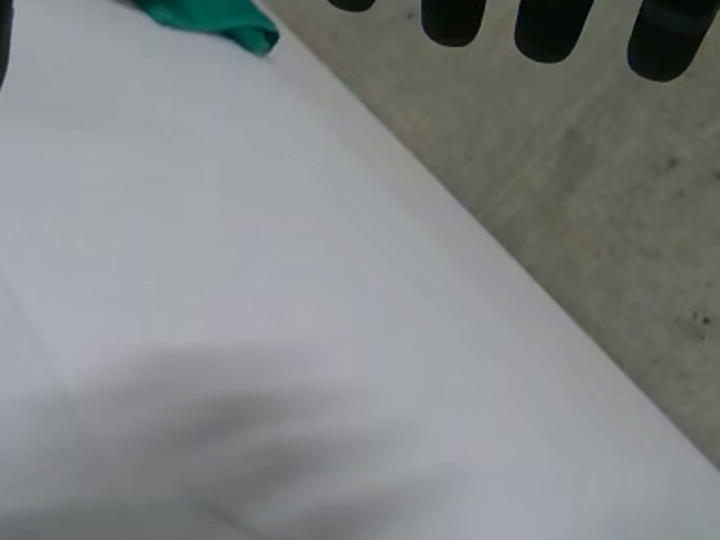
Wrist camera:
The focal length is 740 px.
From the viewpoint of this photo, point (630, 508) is 0.41 metres away.
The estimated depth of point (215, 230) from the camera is 0.34 metres.
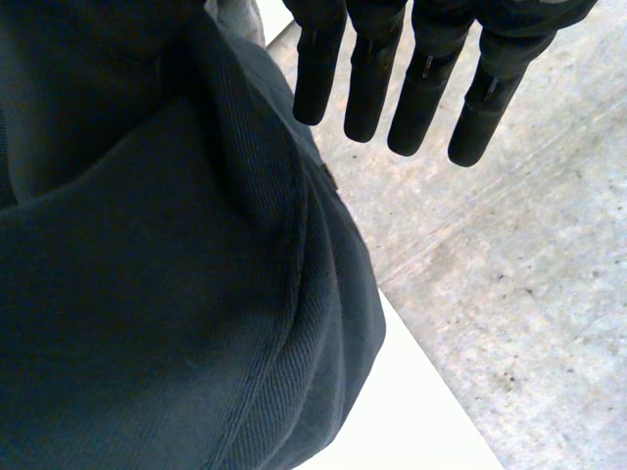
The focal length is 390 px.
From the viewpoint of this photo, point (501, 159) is 0.57 metres away.
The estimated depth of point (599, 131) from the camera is 0.52 metres.
